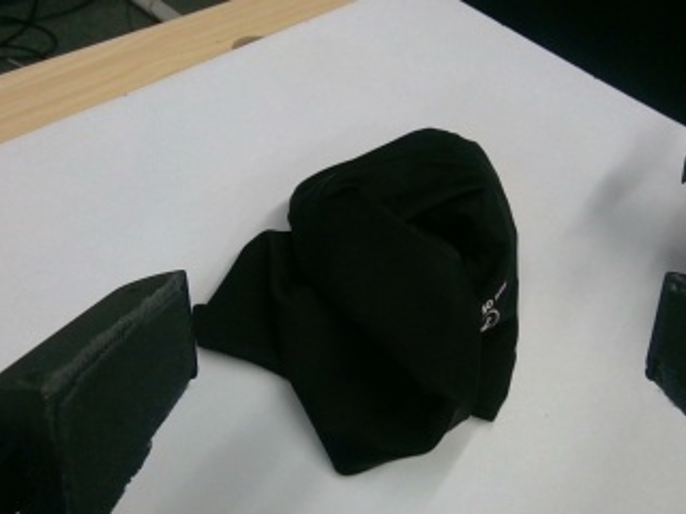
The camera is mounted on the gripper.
Pixel x=509, y=176 or pixel x=269, y=348, which one's closer? Tell me briefly. -> Going with pixel x=269, y=348.
Which is further off, pixel x=622, y=262 or pixel x=633, y=470? Tell me briefly. -> That's pixel x=622, y=262.
From where this photo was taken, how far away is pixel x=204, y=206? Tell me briefly. -> About 322 mm.
Q: distance between pixel x=633, y=470 and pixel x=622, y=262? Tell me briefly. -> The distance is about 158 mm.
distance camera pixel x=5, y=142
Tell me briefly. -> Roughly 329 mm from the viewpoint.
Need depth of pixel x=284, y=217 from the camera. Tell me briefly. -> About 325 mm from the camera.
